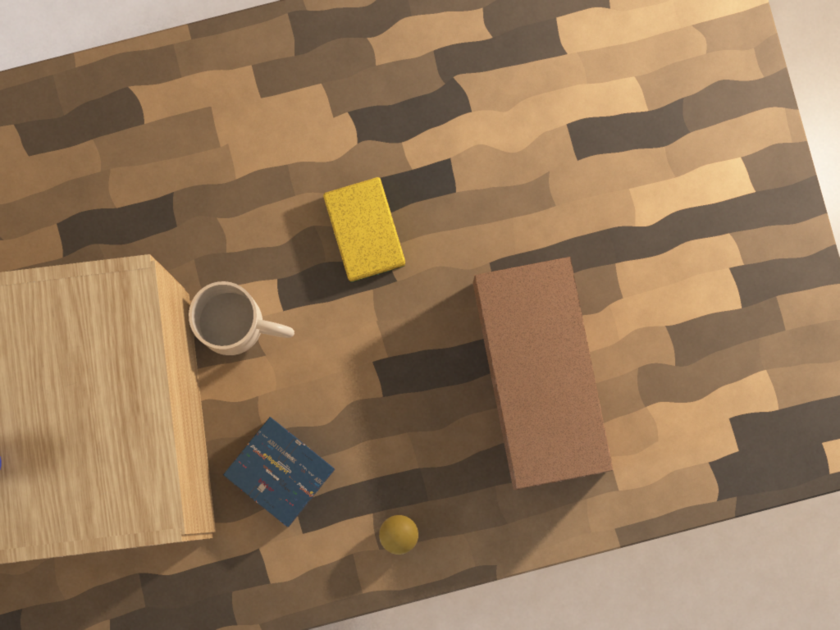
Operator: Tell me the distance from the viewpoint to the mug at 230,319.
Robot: 227 centimeters
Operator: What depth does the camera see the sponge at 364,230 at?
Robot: 225 centimeters
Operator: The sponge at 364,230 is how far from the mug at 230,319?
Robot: 17 centimeters
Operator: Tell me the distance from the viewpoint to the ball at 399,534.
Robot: 221 centimeters
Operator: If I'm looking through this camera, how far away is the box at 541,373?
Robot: 219 centimeters
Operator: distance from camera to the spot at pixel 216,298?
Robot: 227 centimeters
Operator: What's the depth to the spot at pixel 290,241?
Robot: 228 centimeters
